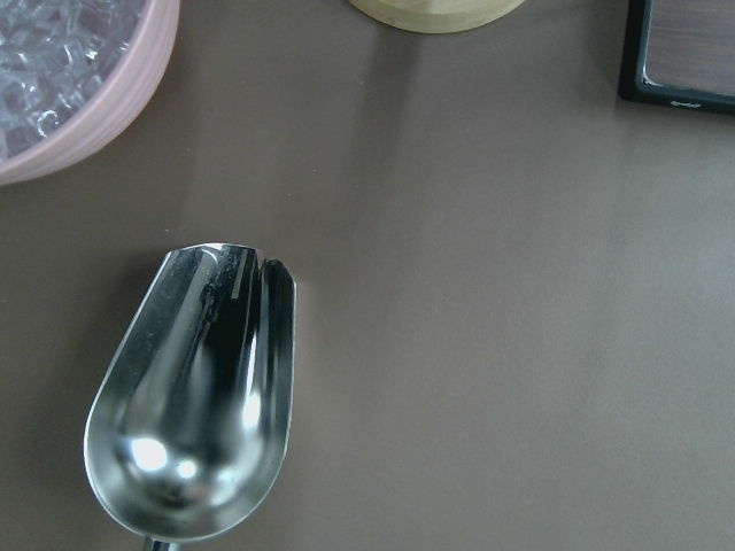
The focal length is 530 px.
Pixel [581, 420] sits 0.300 metres from the camera.
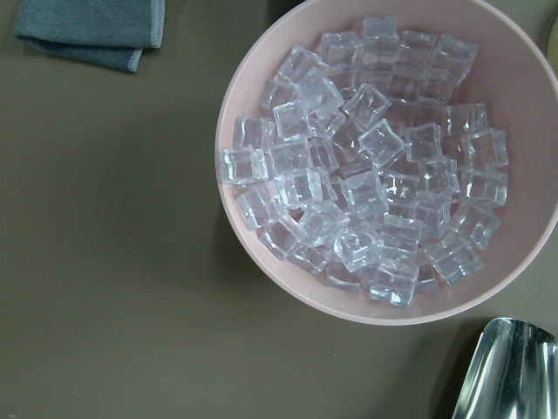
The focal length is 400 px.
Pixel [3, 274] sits 0.362 metres from the camera.
